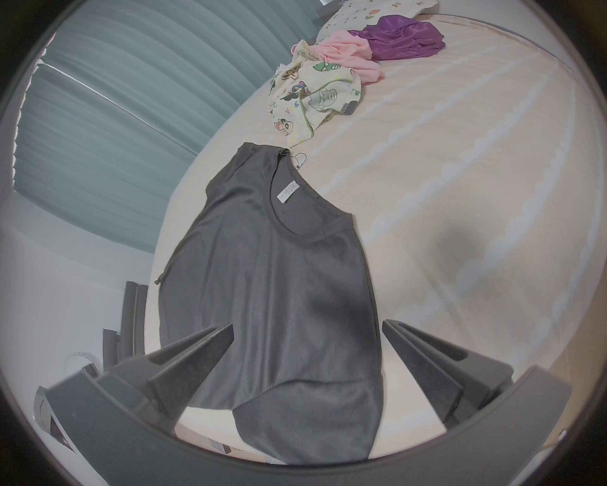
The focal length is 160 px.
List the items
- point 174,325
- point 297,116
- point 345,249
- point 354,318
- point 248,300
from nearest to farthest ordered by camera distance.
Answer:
1. point 354,318
2. point 345,249
3. point 248,300
4. point 297,116
5. point 174,325

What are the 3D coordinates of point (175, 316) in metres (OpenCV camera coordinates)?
(-0.309, 0.179, 0.315)

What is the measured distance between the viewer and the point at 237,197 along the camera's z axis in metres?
0.29

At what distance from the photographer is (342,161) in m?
0.18

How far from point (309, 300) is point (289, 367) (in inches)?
2.62

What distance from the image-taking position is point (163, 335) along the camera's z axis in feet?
1.13

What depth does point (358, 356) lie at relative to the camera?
10.4 centimetres

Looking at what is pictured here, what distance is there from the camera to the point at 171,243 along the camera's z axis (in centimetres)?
58.0

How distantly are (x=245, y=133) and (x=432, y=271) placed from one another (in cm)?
59.3

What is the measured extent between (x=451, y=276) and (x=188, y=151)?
5.972 feet

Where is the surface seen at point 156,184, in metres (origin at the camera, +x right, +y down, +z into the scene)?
(-1.542, -0.605, 1.304)

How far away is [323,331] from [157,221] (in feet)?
7.89

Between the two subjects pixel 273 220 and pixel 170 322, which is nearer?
pixel 273 220

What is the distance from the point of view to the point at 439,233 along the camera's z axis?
0.345ft

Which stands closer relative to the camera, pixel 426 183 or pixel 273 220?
pixel 426 183

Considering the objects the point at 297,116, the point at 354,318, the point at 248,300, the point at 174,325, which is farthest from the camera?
the point at 174,325

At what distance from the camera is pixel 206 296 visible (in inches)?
9.82

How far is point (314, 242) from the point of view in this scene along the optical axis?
165 millimetres

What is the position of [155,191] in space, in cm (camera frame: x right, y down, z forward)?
(-159.6, -54.9, 135.5)

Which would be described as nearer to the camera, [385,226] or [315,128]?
[385,226]

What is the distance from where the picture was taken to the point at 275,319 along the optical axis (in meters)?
0.16

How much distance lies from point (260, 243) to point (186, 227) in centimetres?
43.8

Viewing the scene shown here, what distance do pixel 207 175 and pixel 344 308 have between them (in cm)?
66.4
